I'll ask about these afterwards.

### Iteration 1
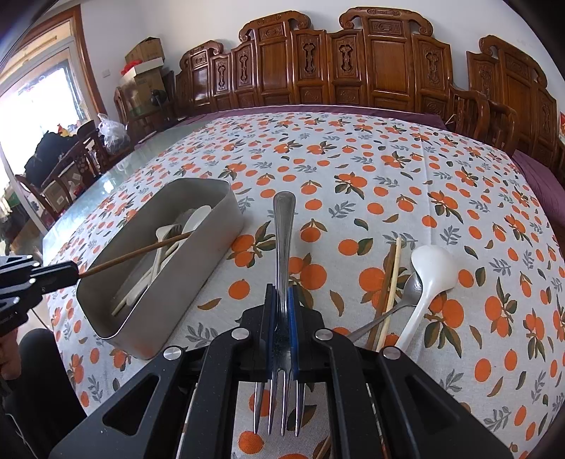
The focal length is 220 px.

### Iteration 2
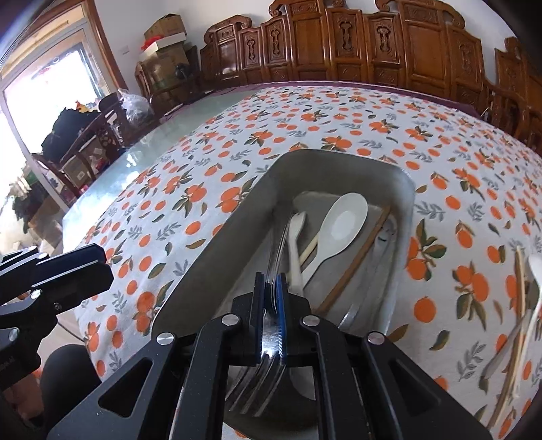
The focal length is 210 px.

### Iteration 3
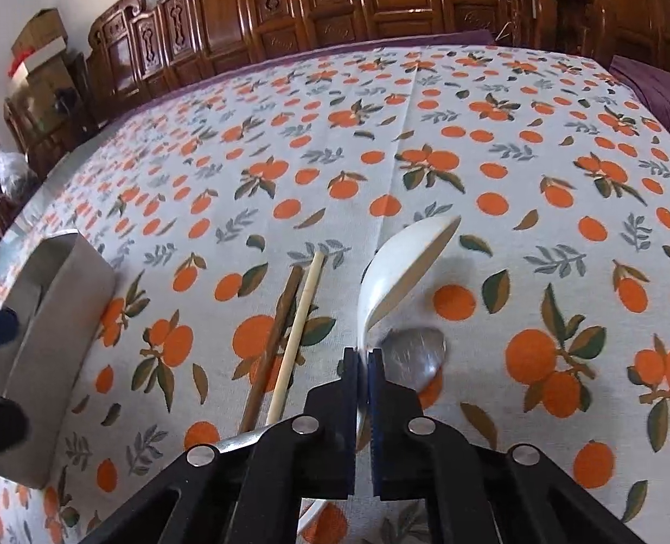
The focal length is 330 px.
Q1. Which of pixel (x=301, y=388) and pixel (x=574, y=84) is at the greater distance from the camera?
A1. Pixel (x=574, y=84).

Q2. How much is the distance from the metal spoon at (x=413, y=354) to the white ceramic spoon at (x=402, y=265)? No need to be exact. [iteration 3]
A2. ~4 centimeters.

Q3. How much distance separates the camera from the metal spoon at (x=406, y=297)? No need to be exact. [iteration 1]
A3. ~16 centimeters.

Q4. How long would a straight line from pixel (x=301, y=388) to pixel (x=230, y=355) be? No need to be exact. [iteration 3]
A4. ~5 centimeters.

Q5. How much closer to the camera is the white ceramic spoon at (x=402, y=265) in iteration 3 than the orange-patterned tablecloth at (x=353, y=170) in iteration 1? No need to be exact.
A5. 18 centimeters.

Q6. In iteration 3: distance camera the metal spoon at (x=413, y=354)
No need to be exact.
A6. ~14 centimeters.

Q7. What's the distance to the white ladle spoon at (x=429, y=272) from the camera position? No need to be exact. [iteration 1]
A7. ~15 centimeters.

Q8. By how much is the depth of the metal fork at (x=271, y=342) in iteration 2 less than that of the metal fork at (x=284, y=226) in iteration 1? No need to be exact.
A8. 5 centimeters.

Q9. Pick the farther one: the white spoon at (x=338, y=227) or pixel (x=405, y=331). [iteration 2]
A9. The white spoon at (x=338, y=227).

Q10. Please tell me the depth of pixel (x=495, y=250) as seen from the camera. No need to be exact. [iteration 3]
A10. ~17 centimeters.

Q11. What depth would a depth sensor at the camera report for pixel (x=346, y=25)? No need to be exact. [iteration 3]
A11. ~94 centimeters.

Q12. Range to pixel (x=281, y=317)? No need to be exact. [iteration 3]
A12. ~18 centimeters.

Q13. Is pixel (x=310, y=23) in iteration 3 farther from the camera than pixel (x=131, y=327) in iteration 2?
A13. Yep.

